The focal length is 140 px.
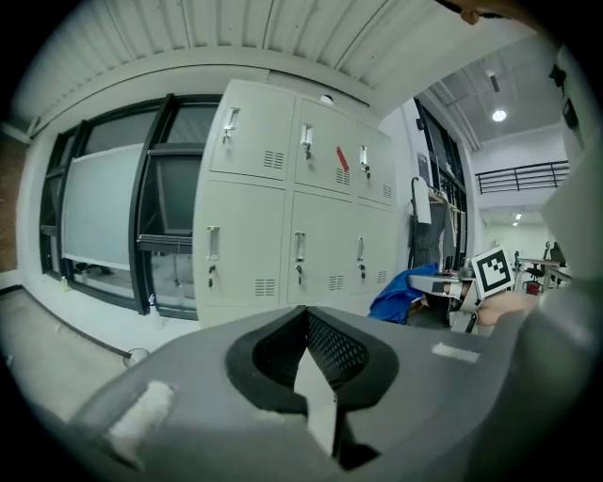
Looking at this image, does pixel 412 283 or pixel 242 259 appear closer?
pixel 412 283

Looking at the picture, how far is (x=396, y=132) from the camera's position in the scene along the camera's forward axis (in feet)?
4.01

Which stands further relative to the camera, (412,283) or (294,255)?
(294,255)

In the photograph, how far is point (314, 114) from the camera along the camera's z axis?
1.566ft

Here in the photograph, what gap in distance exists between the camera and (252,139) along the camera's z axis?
40.8 centimetres

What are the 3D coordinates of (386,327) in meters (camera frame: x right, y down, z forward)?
(0.051, 0.053, 0.071)

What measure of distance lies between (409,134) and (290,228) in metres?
2.12

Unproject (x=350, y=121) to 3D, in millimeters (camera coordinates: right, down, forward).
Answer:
(230, -570, 545)

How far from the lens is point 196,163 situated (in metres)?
0.88

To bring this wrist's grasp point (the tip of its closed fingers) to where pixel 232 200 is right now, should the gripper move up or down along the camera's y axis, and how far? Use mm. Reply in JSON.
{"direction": "up", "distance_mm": 180}

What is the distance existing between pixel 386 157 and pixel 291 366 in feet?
2.98

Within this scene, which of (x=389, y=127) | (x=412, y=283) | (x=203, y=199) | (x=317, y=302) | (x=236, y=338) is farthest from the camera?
(x=389, y=127)

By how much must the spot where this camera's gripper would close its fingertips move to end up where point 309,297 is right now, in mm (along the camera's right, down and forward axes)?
(18, 169, 426)

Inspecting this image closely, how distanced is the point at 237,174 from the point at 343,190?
0.40 metres

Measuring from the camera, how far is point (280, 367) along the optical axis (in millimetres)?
70

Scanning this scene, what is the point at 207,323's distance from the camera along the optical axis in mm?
400

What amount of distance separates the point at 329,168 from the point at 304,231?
0.27m

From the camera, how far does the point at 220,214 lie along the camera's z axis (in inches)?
15.74

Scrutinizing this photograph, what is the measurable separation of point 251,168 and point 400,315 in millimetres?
564

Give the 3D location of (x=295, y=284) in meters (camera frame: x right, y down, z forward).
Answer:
(-0.028, 0.163, 0.510)

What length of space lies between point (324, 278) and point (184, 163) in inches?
51.17

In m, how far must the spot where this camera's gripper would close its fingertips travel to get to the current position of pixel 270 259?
0.38

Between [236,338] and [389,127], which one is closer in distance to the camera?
[236,338]

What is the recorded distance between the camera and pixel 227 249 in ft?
1.36

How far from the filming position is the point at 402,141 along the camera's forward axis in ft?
4.16

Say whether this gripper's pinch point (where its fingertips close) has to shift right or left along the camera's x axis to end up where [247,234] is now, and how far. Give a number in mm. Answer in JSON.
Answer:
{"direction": "left", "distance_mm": 185}

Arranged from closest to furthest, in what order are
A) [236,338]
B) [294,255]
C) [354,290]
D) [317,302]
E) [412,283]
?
[236,338]
[412,283]
[294,255]
[317,302]
[354,290]
